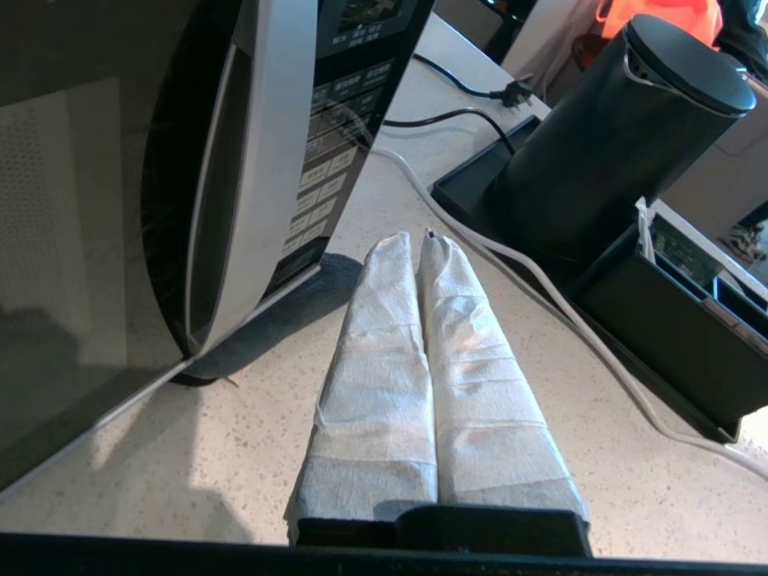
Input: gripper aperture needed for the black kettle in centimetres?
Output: 11.5 cm
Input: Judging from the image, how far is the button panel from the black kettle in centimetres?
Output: 26.7 cm
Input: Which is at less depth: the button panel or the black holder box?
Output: the button panel
